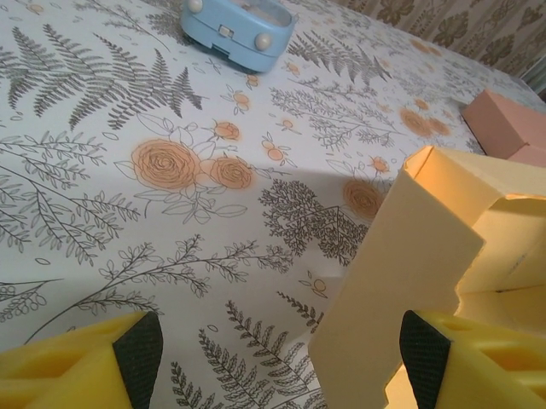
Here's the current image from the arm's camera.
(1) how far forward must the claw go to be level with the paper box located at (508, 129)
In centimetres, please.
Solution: 31.2 cm in the pointing direction.
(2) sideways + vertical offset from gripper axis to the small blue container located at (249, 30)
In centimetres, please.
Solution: 2.3 cm left and 8.2 cm up.
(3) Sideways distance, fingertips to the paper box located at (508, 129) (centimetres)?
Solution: That's 26.7 cm right.
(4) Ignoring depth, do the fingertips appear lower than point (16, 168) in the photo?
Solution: Yes.
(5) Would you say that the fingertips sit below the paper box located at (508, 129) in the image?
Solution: Yes.
